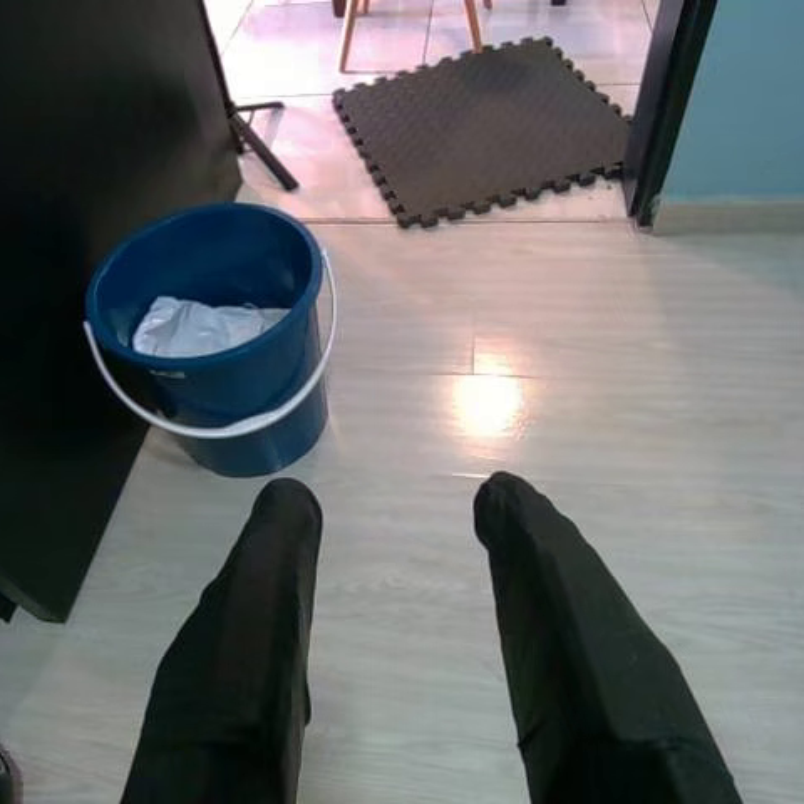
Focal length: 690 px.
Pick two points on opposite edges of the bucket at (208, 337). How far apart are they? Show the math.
True size: about 32.8 cm
Opposite edges: (198, 463), (220, 204)
Apparent size = sqrt((220 - 198)^2 + (463 - 204)^2) = 260 px
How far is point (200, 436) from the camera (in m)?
0.784
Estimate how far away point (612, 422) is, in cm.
89.9
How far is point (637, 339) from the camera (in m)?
0.978
